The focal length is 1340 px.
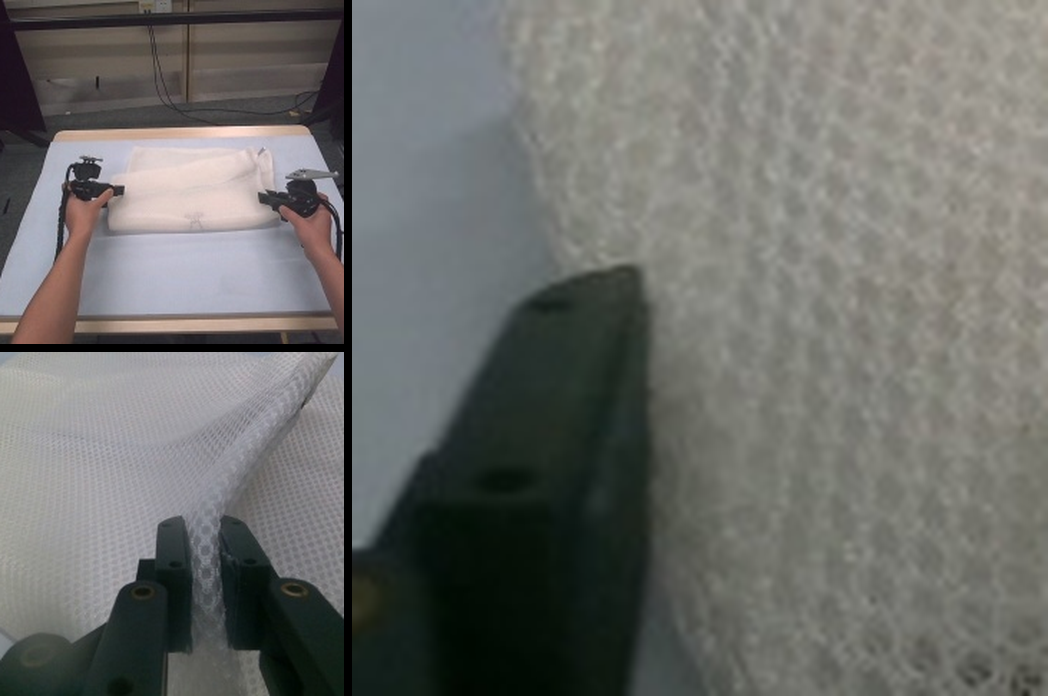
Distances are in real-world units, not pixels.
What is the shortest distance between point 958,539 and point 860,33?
0.165 feet

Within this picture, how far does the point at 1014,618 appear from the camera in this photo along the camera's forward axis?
101 mm

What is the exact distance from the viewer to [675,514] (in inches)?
4.20

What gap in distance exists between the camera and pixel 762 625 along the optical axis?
0.332ft

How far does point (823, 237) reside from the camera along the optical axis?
117 mm

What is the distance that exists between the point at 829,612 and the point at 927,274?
3.3 centimetres

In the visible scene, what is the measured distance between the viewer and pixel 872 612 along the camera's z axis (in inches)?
4.00

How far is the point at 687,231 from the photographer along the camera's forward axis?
11.8cm

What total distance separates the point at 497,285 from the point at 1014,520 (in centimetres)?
6.5

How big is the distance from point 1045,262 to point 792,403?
0.030 meters

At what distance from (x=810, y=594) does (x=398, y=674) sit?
0.143ft

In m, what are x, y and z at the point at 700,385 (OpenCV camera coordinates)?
(0.000, 0.003, 0.112)

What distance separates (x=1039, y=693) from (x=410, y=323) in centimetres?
7.7

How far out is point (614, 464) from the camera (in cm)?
8.4

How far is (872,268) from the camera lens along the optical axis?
117 mm

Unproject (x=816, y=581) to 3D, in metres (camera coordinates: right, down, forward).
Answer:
(0.009, 0.018, 0.103)

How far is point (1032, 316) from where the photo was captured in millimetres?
119

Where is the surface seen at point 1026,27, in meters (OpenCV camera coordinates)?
(0.035, -0.034, 0.138)
